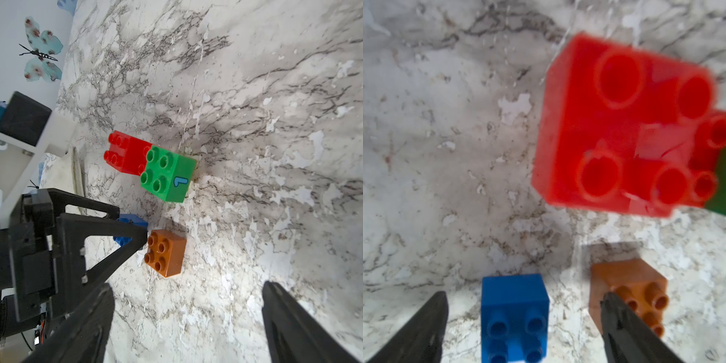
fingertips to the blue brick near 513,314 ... left: 0.2 inches, down: 0.0 inches, back: 0.2 inches
